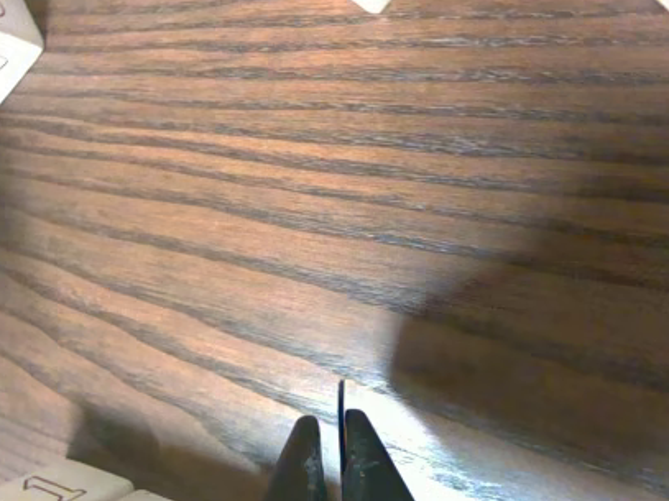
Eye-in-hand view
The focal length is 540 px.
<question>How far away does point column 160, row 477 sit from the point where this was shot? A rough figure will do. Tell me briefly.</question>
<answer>Somewhere near 141 mm.</answer>
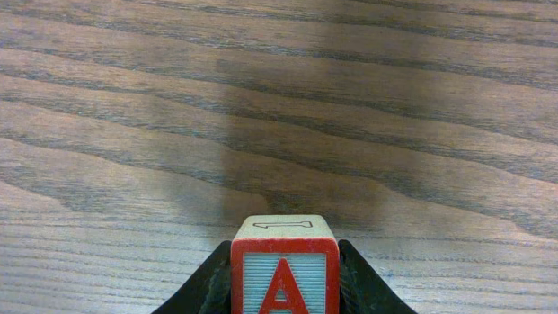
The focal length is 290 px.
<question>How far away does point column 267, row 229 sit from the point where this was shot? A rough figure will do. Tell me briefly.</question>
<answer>Somewhere near 89 mm.</answer>
